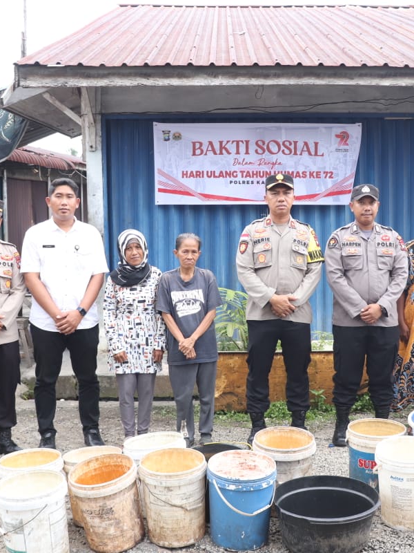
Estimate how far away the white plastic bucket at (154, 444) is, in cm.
350.6
